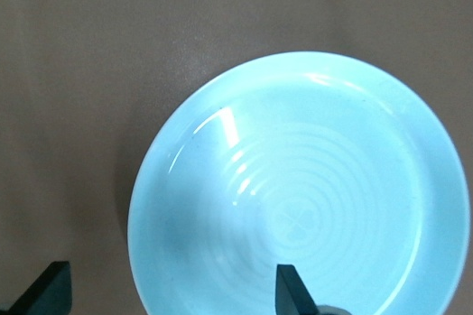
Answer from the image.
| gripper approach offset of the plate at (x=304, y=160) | 4.3 centimeters |
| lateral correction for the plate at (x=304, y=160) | Right |
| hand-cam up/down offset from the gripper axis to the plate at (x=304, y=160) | 4.7 centimeters up |
